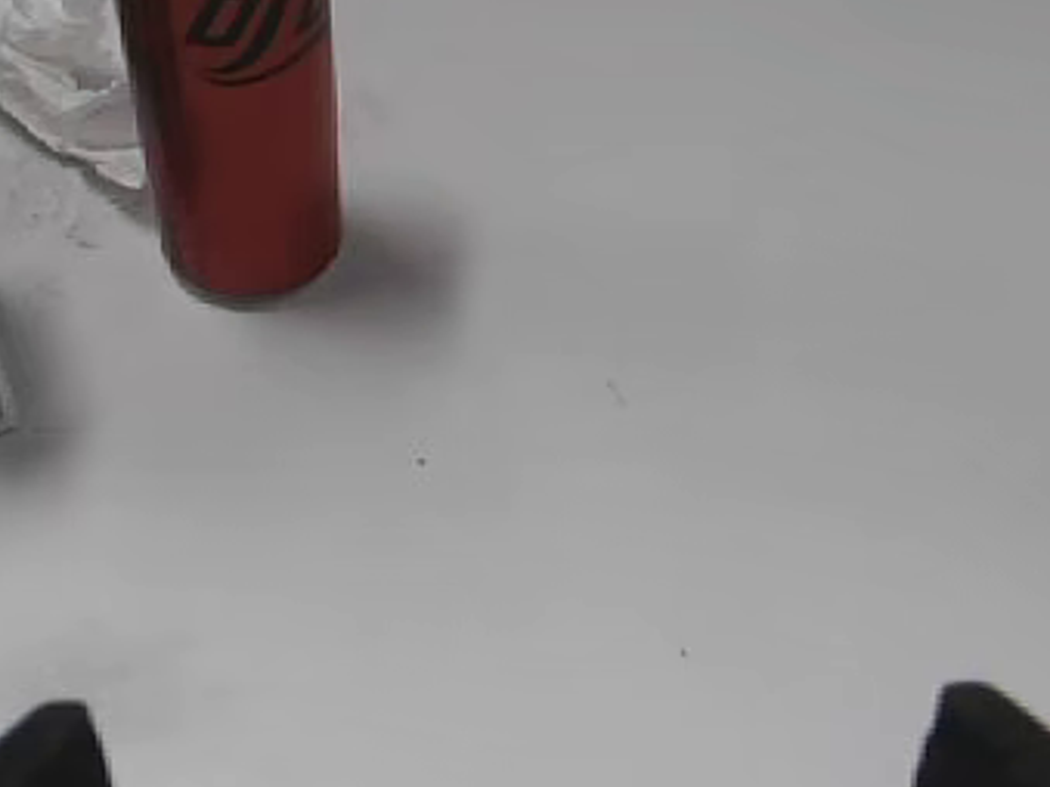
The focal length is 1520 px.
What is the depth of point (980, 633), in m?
0.409
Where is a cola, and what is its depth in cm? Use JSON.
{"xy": [218, 54], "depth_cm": 40.7}
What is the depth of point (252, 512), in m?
0.425
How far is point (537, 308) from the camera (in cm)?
47.6
